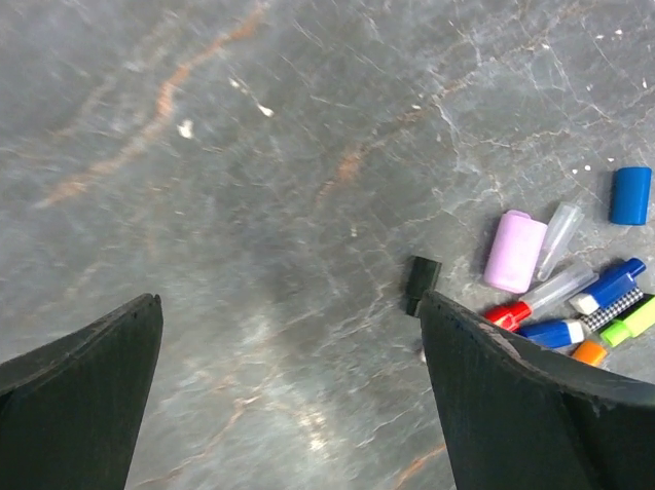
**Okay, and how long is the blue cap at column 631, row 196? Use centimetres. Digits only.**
3.1

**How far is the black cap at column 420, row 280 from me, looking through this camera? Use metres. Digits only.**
0.245

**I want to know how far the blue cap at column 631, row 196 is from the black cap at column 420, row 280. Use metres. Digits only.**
0.121

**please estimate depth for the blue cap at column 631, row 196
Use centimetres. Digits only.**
23.6

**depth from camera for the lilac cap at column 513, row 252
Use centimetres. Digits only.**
23.4

